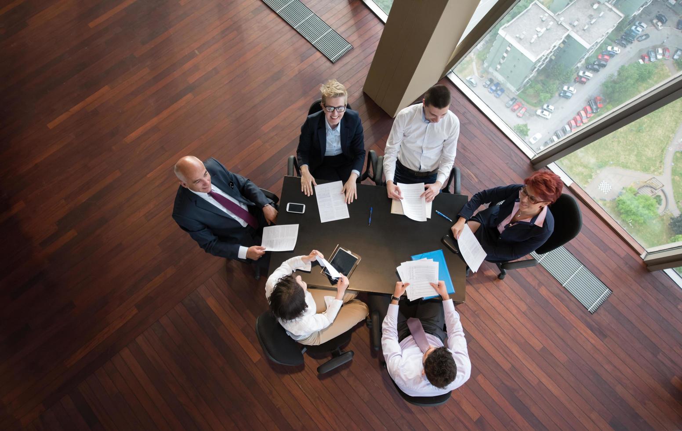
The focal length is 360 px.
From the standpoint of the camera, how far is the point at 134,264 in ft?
12.1

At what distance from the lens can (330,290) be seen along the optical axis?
2578 mm

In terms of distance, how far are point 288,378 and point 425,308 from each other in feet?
4.85

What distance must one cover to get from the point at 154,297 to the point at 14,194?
203cm

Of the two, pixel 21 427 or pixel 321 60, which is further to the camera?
pixel 321 60

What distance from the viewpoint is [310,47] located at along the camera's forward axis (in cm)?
464

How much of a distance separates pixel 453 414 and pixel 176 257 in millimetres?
3110

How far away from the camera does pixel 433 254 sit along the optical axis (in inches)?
103

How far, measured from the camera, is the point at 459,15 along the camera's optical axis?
331 cm

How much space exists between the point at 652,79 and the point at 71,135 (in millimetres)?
5917

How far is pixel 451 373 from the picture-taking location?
2.19m

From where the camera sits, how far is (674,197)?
3.49m

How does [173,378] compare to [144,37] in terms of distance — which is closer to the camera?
[173,378]

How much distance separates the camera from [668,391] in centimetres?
342

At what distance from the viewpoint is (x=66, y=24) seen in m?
4.63

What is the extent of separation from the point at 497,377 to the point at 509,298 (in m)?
0.78

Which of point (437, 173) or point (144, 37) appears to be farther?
point (144, 37)

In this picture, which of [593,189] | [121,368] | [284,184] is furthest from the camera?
[593,189]

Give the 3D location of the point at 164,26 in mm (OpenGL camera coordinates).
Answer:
(-2297, 2457, -4648)

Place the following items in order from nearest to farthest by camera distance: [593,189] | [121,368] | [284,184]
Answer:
[284,184] → [121,368] → [593,189]

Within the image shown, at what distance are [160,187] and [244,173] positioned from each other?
0.94 m

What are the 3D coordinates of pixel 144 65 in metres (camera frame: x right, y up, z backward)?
(-2.46, 1.87, -4.48)

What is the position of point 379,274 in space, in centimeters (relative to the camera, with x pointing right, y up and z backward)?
(27, -42, -254)
